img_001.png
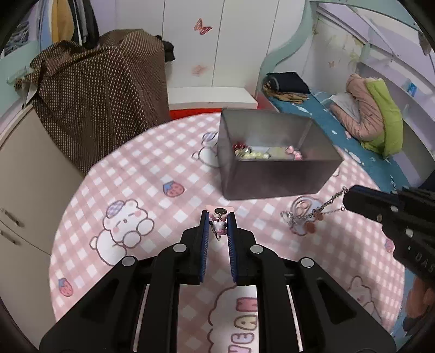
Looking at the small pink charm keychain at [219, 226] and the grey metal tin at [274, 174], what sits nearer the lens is the small pink charm keychain.
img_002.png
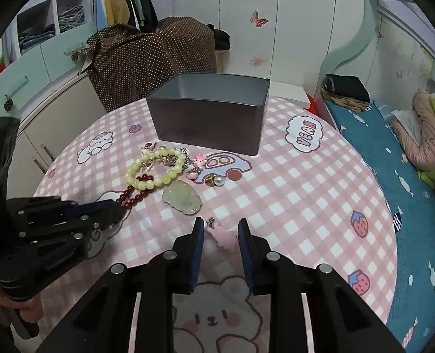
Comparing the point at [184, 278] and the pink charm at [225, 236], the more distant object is the pink charm at [225, 236].
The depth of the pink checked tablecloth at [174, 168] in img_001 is 21.6 cm.
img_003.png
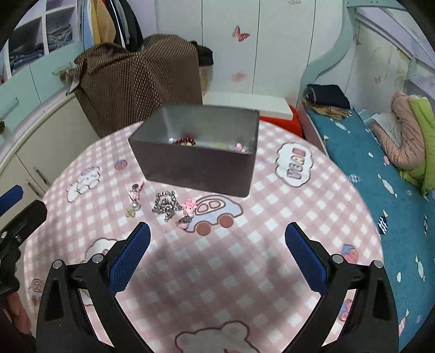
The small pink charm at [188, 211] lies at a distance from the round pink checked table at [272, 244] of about 9.7 cm.
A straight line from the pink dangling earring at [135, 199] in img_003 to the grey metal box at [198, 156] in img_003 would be 10.7 cm long.
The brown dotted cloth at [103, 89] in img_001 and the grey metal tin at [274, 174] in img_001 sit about 55.7 cm from each other.
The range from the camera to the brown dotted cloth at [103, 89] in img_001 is 39.3 cm.
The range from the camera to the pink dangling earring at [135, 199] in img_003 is 19.7 cm.
